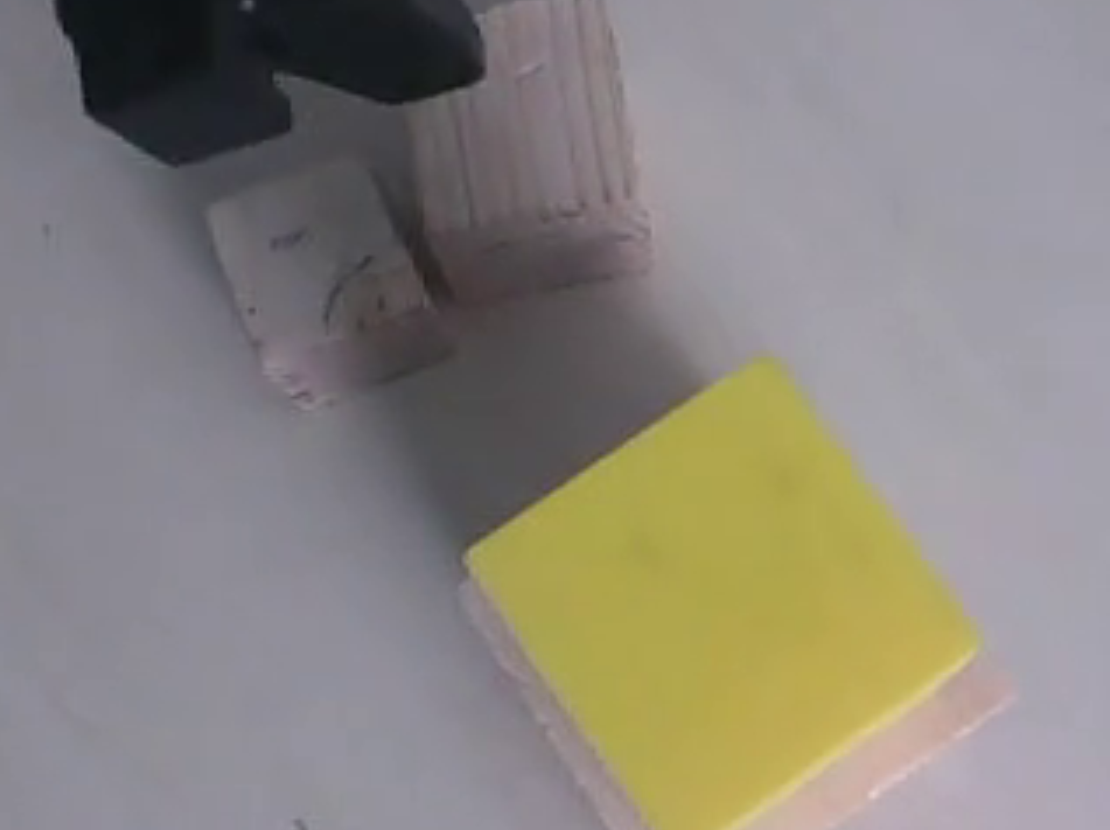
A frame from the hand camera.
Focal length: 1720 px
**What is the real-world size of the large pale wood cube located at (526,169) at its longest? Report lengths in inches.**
Somewhere around 3 inches.

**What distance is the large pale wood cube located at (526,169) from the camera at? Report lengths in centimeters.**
Approximately 38 centimeters.

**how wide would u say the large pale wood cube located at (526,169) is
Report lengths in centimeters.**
The large pale wood cube located at (526,169): about 5 centimeters.

